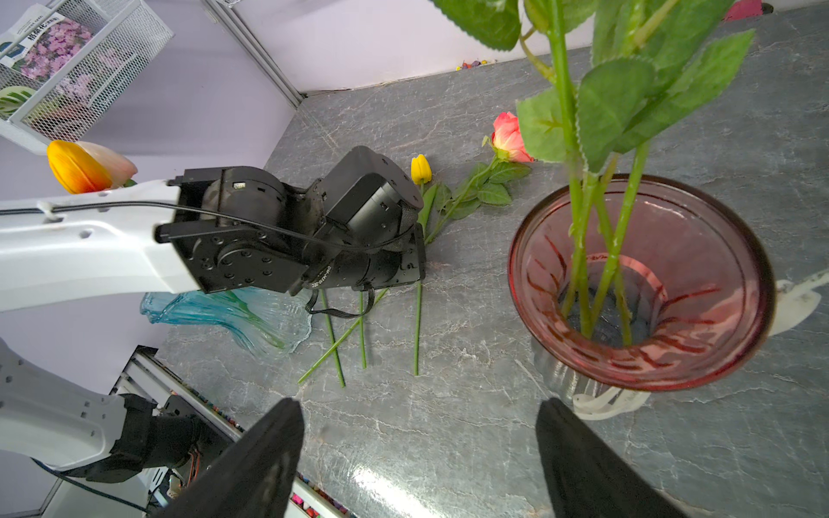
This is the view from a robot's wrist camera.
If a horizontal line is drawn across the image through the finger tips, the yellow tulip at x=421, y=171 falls above it.
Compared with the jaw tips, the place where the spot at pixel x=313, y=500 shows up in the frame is lower.
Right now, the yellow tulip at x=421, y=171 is 42cm from the gripper tips.
